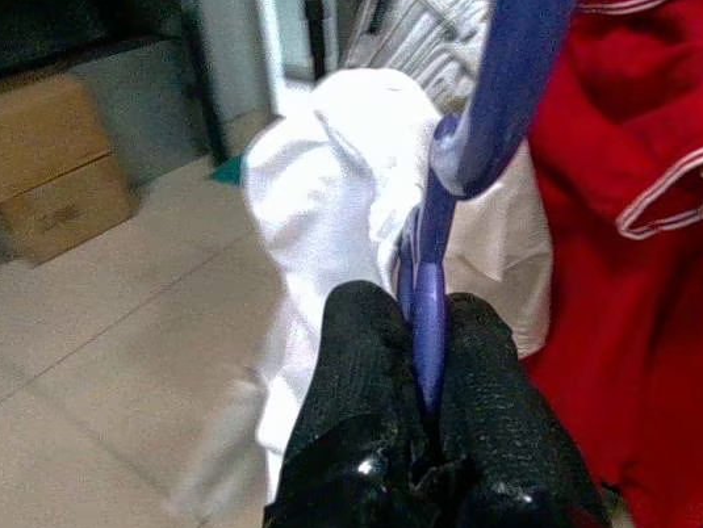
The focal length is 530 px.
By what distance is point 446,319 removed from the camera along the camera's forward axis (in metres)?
0.079

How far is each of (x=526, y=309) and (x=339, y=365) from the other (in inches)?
19.19

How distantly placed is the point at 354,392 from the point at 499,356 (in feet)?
0.070

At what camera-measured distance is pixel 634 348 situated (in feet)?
1.683

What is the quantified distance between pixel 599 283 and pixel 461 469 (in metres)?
0.482

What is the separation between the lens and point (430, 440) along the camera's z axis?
68 millimetres

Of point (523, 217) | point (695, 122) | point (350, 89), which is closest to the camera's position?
point (350, 89)

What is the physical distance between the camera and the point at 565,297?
530 mm

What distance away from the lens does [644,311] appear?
484 mm

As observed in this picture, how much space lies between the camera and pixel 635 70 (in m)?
0.360

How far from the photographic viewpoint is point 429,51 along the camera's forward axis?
403 millimetres

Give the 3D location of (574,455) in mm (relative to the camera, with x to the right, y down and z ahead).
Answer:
(26, 22, 59)

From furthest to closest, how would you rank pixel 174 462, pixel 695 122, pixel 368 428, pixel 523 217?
pixel 174 462 > pixel 523 217 > pixel 695 122 > pixel 368 428

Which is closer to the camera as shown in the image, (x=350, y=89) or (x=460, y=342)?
(x=460, y=342)

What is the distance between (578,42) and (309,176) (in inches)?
14.19

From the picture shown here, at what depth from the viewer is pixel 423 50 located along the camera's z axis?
0.405 metres

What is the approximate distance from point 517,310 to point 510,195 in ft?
0.470

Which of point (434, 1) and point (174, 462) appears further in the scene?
point (174, 462)

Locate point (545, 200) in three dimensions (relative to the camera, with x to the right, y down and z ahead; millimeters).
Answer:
(185, -60, 492)

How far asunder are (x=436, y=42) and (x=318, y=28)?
254 millimetres

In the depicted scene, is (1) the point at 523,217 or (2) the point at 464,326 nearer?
(2) the point at 464,326

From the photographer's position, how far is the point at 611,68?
387 millimetres

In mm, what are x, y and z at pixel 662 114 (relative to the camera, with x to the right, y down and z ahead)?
(204, -98, 336)
